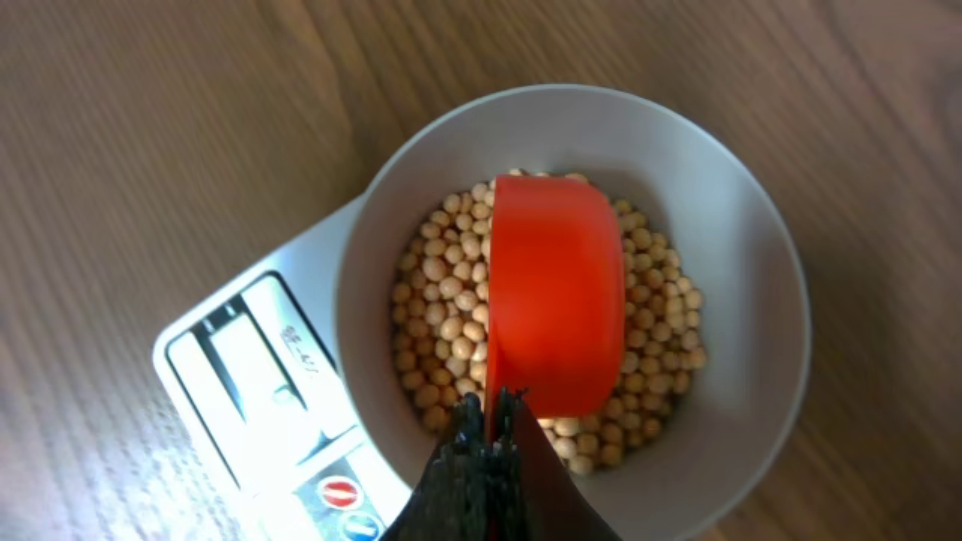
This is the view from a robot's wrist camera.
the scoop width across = 1.2 inches
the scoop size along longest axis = 2.2 inches
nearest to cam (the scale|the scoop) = The scoop
